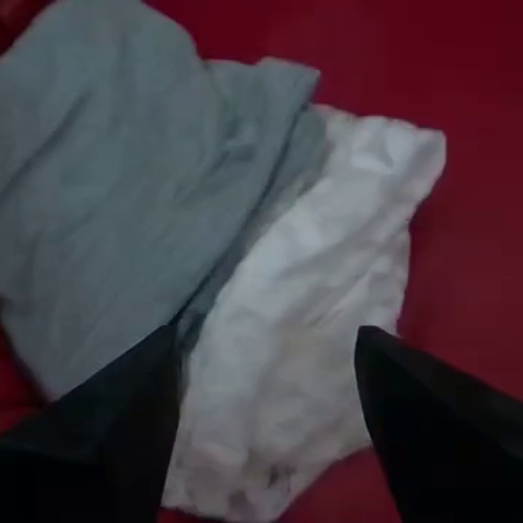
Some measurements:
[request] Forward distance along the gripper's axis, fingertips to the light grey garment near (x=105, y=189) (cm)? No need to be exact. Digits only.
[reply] 15
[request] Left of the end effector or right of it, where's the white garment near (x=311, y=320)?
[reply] right
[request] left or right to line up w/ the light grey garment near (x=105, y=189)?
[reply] left
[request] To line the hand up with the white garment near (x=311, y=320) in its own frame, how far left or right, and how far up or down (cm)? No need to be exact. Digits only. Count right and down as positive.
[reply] [3, 4]
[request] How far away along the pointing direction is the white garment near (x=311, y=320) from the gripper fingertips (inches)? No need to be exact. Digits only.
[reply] 3
